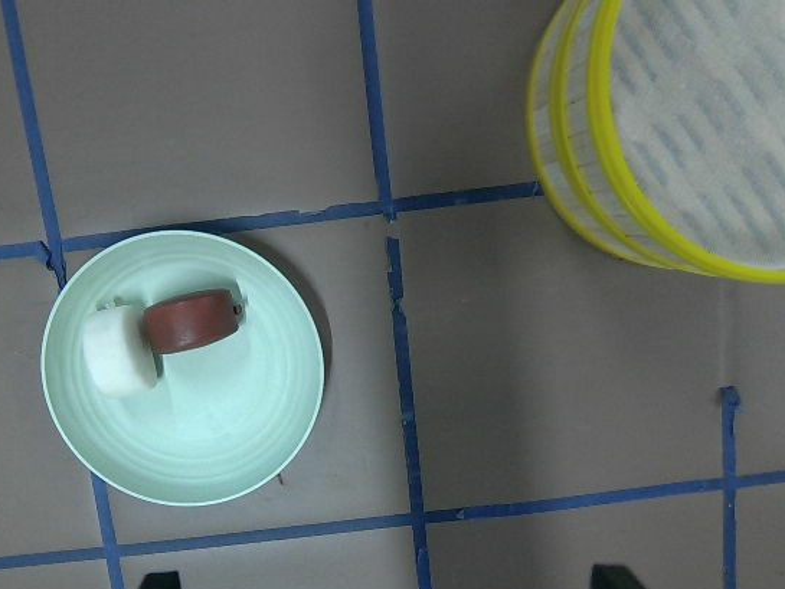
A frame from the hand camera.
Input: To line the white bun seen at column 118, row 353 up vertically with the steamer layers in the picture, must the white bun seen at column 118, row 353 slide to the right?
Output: yes
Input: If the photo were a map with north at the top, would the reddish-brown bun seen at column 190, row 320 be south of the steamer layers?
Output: yes
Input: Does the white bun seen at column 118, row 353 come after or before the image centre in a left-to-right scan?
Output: before
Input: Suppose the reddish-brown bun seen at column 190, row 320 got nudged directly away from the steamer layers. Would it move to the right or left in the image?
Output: left
